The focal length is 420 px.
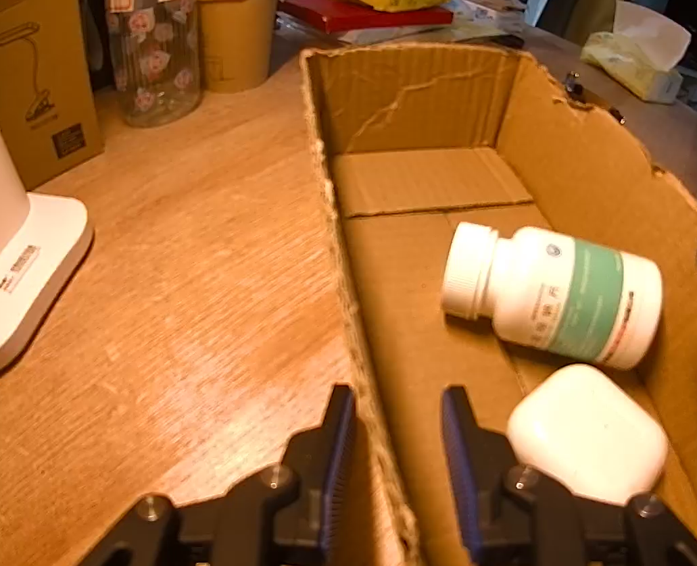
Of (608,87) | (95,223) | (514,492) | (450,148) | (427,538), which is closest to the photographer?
(514,492)

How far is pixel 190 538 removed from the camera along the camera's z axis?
0.07 metres

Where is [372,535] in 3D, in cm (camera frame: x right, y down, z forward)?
(0.5, 7.5, 10.7)

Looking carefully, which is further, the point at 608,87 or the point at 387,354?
the point at 608,87

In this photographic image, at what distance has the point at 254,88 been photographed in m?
0.30

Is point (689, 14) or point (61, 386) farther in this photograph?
point (689, 14)

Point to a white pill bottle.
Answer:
(556,294)

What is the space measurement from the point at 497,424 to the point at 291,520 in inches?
3.41

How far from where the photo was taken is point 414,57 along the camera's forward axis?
19.2 cm

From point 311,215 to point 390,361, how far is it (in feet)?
0.28

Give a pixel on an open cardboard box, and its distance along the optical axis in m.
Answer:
(418, 96), 0.209 m

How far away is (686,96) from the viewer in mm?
1099

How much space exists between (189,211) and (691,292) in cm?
22.1

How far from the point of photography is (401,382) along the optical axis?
140 millimetres

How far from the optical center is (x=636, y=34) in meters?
0.38

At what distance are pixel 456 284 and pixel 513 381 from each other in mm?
45

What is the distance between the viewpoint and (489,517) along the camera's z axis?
67 mm

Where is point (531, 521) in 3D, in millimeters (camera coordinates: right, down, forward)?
(33, 45, 63)

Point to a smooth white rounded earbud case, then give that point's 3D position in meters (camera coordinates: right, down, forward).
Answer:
(590,444), at (0.070, 0.048, 0.100)

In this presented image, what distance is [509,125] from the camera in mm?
217
